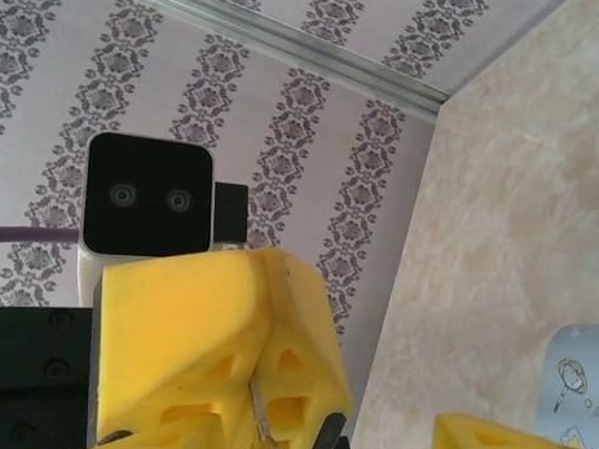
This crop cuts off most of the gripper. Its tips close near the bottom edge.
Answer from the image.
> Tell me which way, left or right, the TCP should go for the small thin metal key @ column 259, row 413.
left
